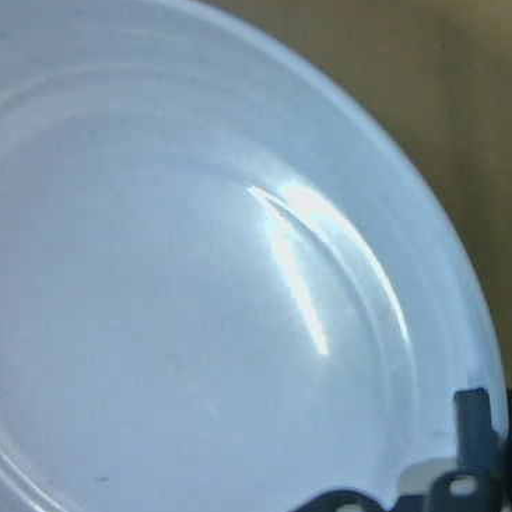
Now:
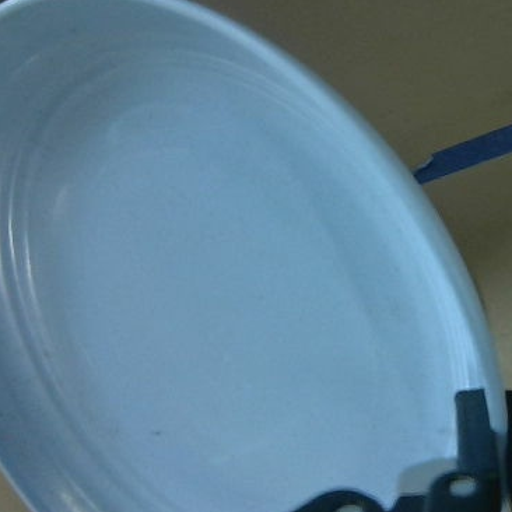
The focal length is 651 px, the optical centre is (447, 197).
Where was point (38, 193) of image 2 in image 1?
out of view
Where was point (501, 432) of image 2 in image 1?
on the gripper
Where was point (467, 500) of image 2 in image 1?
on the gripper
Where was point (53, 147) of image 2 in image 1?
out of view
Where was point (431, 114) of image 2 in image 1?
out of view
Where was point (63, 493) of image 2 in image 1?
out of view
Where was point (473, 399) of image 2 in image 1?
on the gripper
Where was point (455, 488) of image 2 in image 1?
on the gripper
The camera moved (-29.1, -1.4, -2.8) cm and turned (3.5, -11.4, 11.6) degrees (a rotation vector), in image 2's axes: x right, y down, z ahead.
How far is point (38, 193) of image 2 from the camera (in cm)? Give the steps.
Match in image 1: out of view, so can't triangulate
Depth: about 19.2 cm
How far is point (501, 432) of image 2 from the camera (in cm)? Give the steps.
Match in image 1: it moves with the camera, so can't triangulate
Depth: about 14.1 cm
